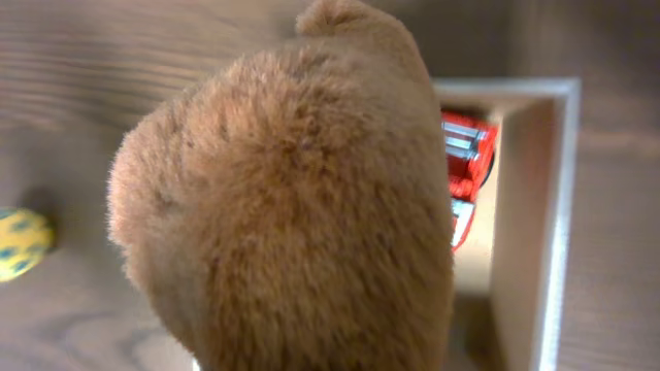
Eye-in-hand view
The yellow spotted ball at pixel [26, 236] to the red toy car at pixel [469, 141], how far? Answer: approximately 0.390 meters
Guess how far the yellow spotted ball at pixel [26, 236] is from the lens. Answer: approximately 0.311 meters
